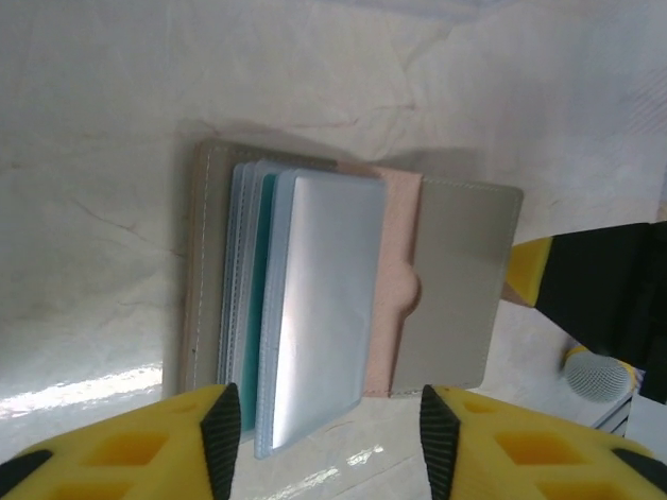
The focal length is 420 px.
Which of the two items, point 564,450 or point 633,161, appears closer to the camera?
point 564,450

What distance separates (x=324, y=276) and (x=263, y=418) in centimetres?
5.2

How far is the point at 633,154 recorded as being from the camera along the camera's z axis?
0.41m

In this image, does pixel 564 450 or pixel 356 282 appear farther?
pixel 356 282

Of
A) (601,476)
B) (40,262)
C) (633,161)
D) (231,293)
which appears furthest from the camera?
(633,161)

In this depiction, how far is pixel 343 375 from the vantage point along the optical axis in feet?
0.53

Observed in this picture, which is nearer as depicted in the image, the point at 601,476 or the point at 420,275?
the point at 601,476

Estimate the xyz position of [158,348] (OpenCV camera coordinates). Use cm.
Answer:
(-5.5, 3.1, 13.0)

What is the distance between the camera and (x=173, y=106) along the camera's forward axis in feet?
0.40

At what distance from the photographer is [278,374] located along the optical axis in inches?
5.36

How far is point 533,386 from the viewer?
343 mm

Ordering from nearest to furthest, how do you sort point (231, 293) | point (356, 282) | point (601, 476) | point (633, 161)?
point (601, 476) < point (231, 293) < point (356, 282) < point (633, 161)

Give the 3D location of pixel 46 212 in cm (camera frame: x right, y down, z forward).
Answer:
(-7.4, -1.0, 10.5)

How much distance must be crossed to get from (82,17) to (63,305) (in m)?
0.07

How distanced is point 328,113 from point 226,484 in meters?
0.13

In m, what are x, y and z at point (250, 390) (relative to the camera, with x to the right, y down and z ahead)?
(-0.028, 0.047, 0.139)

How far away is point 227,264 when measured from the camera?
135mm

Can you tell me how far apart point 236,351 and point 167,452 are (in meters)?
0.07

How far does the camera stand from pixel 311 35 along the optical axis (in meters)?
0.15

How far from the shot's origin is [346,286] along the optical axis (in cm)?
15.4

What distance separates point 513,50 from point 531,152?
0.07 m

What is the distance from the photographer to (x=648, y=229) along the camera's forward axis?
0.573ft

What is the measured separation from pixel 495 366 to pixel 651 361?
0.14m
